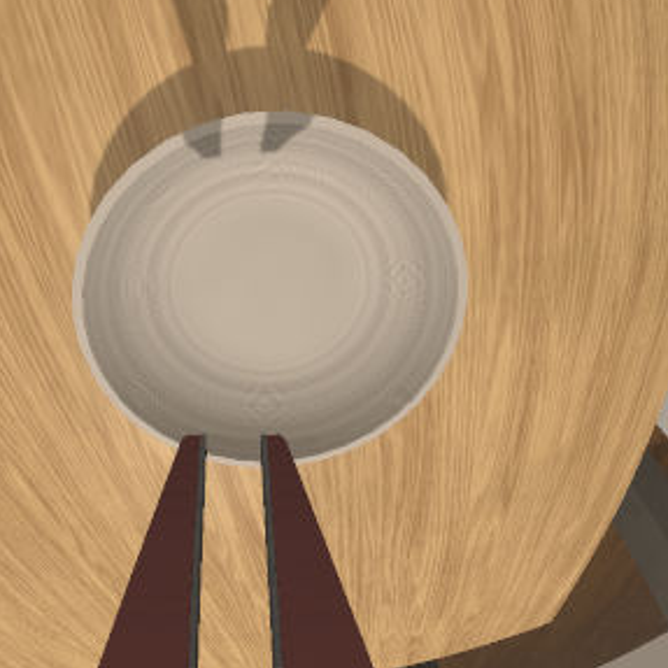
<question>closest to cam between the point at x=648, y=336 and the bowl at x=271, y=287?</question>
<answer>bowl at x=271, y=287</answer>
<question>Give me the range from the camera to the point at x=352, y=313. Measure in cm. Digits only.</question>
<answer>16.4</answer>
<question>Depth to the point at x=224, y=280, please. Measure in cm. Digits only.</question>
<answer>14.9</answer>
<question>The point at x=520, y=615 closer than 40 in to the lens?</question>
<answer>yep</answer>
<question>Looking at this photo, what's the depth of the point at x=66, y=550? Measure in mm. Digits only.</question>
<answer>213</answer>
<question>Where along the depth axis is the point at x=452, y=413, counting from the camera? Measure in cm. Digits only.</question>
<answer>20.4</answer>
